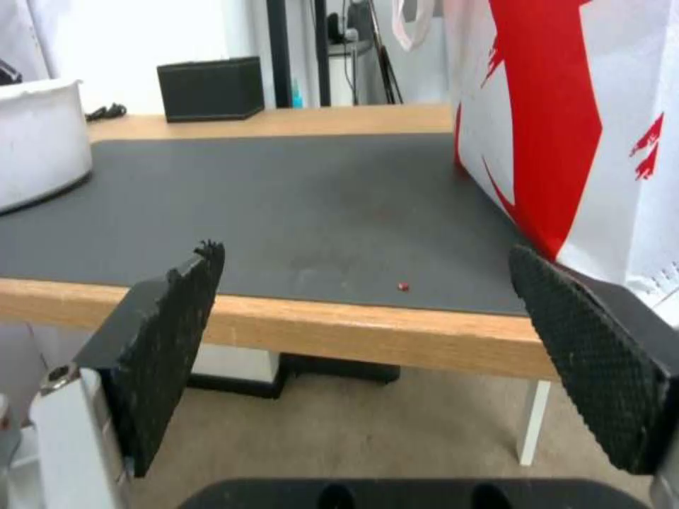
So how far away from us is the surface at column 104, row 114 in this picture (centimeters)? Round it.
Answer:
Around 91 centimeters
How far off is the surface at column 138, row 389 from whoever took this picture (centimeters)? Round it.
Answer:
Around 8 centimeters
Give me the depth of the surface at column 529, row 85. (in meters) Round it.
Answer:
Around 0.22 meters
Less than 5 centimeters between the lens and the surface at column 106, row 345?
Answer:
No
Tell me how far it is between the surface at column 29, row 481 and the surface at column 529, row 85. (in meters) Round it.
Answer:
Around 0.26 meters
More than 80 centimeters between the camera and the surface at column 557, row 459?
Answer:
Yes
